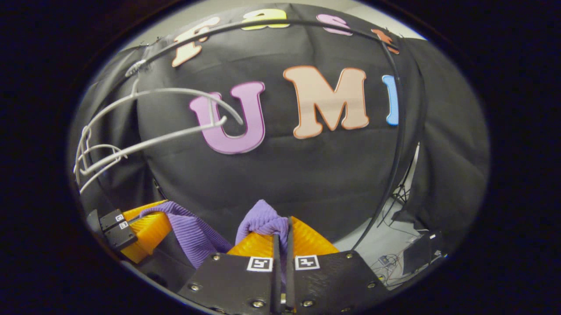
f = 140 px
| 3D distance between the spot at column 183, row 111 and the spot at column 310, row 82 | 516 millimeters. |
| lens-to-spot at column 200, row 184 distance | 553 millimeters. |
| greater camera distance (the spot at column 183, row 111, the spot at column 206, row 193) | The spot at column 206, row 193. |
